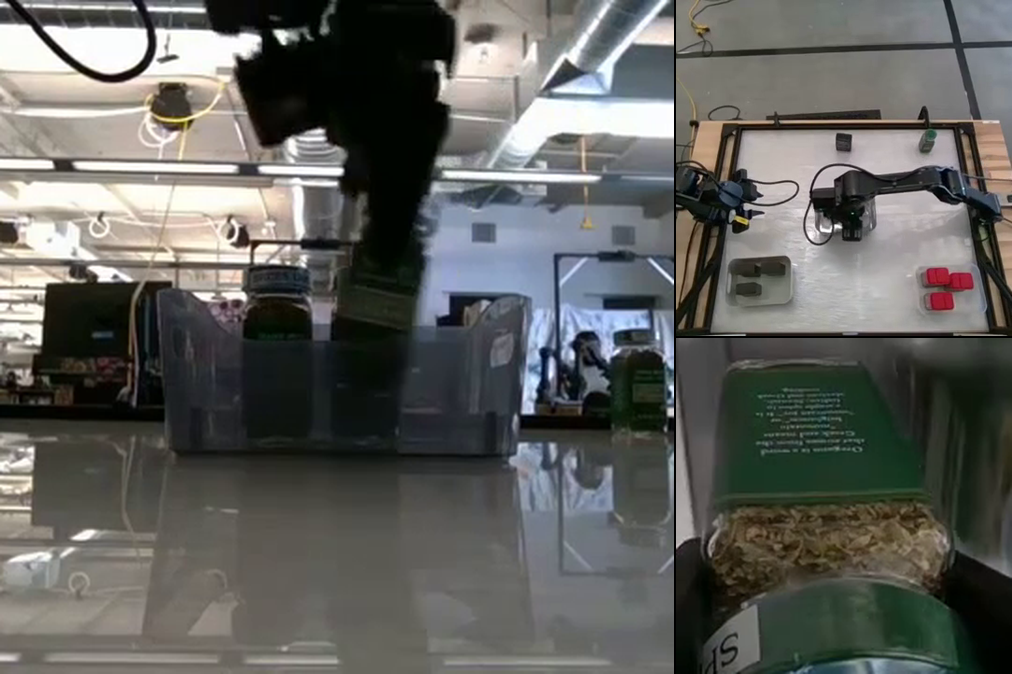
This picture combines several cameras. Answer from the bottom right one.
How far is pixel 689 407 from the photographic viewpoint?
0.20 m

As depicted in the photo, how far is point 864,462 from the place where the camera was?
9.6 cm

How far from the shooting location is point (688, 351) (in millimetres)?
189

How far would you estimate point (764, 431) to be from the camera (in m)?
0.10

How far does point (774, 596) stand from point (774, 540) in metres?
0.01

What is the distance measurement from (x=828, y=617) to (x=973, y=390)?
10.4 cm

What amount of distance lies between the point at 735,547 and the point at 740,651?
0.059 feet

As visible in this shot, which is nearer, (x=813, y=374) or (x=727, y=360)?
(x=813, y=374)

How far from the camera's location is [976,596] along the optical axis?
0.284ft

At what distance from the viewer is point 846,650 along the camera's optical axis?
65mm

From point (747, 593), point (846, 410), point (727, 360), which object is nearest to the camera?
point (747, 593)

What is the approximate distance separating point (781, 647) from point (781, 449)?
4.3 cm

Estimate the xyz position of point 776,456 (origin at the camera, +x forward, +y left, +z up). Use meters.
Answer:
(0.096, 0.013, 0.009)

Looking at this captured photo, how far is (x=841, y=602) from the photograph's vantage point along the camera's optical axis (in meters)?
0.07

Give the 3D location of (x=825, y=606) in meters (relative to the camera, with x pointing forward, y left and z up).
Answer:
(0.070, 0.003, -0.013)

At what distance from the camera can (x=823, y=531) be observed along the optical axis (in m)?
0.08

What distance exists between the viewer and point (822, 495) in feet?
0.28

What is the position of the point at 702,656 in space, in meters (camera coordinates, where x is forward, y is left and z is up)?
(0.074, 0.020, -0.021)

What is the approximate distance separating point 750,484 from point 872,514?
0.02 m

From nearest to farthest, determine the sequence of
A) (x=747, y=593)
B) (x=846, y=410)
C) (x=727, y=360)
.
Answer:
(x=747, y=593)
(x=846, y=410)
(x=727, y=360)

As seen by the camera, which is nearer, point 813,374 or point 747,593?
point 747,593
